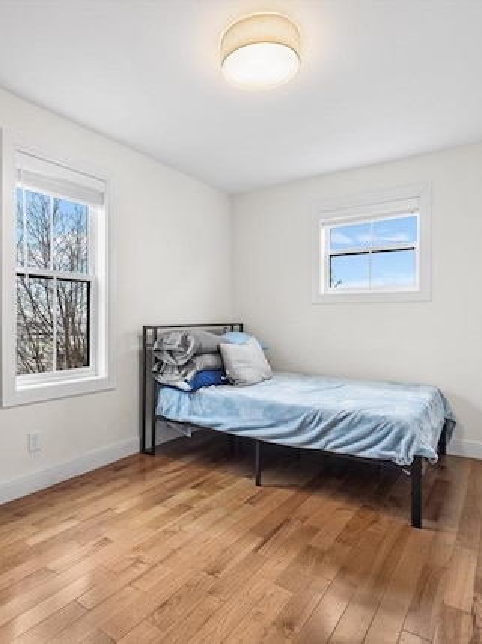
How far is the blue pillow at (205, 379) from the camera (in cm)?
331.2
